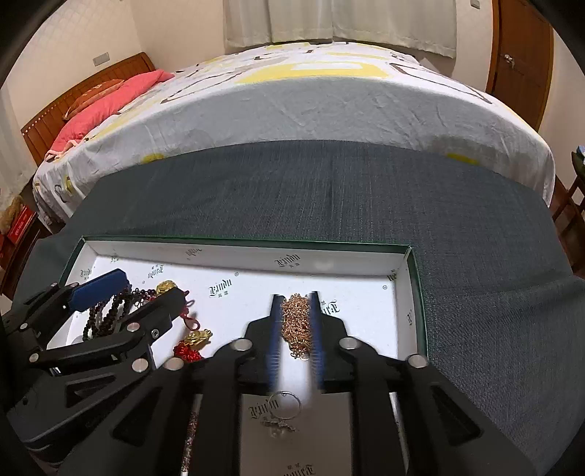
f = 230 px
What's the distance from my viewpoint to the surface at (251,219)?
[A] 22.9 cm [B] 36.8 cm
[A] 22.9 cm

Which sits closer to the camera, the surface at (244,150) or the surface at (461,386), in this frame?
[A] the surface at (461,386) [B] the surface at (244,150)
[A] the surface at (461,386)

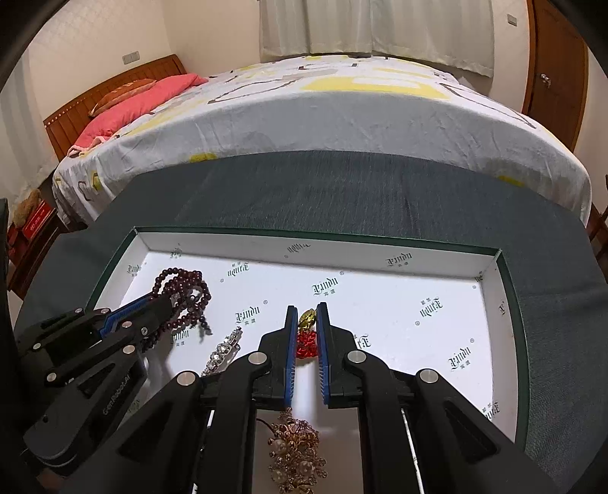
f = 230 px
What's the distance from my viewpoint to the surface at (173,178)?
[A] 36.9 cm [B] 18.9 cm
[A] 36.9 cm

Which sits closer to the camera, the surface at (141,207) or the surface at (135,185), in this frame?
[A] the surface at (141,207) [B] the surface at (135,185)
[A] the surface at (141,207)

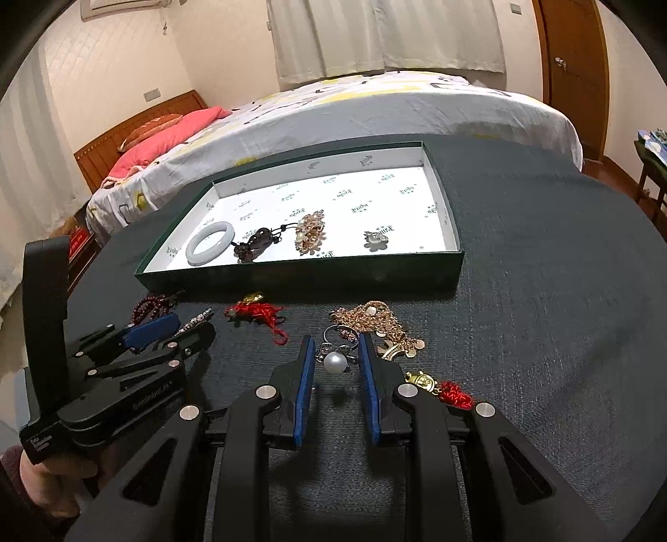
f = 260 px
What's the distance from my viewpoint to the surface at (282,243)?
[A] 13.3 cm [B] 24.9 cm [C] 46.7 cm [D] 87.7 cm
[B] 24.9 cm

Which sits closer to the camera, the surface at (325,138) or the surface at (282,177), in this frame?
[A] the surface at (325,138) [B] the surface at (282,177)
[B] the surface at (282,177)

